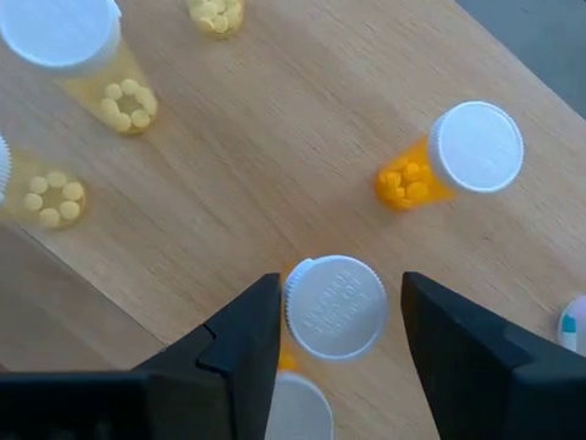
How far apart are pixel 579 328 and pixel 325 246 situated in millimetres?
111

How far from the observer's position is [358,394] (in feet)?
0.518

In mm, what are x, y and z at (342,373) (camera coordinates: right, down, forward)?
(20, 62, 158)

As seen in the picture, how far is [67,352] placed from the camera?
28.3 cm

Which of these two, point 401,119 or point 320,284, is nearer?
point 320,284

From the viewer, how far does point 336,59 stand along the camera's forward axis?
0.170 m

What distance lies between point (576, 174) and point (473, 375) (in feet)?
0.515

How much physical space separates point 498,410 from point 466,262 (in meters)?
0.117

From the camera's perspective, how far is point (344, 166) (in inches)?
6.59

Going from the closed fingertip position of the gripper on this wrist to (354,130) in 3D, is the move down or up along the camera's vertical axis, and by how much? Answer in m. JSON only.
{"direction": "up", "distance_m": 0.057}

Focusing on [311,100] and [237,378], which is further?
[311,100]

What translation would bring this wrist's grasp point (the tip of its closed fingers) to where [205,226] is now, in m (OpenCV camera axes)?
(-0.050, -0.016, 0.050)

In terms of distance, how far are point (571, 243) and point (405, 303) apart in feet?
0.406

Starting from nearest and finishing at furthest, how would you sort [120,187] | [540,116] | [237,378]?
[237,378] → [120,187] → [540,116]

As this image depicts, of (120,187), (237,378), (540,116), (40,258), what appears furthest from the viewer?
(40,258)

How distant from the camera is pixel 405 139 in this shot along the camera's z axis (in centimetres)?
17.1

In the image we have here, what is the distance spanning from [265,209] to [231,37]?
2.90 inches

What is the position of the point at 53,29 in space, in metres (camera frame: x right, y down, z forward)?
(-0.058, -0.046, 0.098)

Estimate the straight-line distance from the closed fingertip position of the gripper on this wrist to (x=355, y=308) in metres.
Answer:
0.012

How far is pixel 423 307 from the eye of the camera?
0.290 feet

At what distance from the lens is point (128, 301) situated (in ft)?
0.499

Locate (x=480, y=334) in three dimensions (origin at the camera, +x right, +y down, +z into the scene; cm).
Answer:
(3.3, 2.0, 6.8)

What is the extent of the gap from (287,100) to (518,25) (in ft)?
4.989

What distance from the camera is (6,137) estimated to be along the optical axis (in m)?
0.153

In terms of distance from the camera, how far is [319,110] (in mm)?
167

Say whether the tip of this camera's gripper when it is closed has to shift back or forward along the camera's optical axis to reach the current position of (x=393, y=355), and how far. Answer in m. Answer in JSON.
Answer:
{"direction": "forward", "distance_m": 0.052}

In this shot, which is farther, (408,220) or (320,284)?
(408,220)
